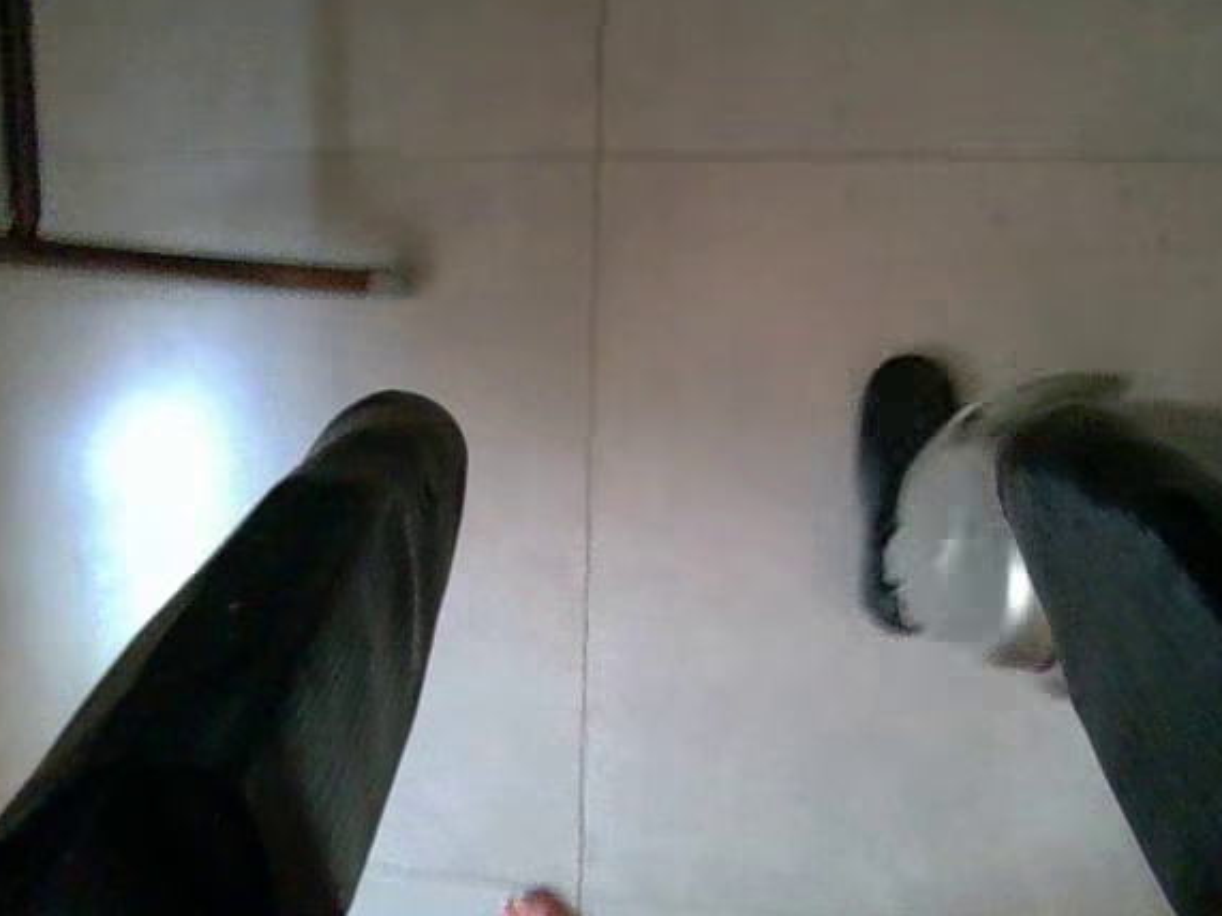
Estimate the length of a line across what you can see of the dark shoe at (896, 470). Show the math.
True size: about 19.1 cm
Opposite edges: (870, 610), (919, 356)
Size in the image = sqrt((919 - 870)^2 + (610 - 356)^2) = 259 px
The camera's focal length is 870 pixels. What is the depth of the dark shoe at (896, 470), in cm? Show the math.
Depth = focal length * true size / size in the image = 870 * 19.1 / 259 = 64.2 cm
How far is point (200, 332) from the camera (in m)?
0.696
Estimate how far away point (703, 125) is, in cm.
62.4
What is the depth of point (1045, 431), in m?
0.095
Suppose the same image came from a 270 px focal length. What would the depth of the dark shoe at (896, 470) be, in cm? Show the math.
Depth = focal length * true size / size in the image = 270 * 19.1 / 259 = 19.9 cm
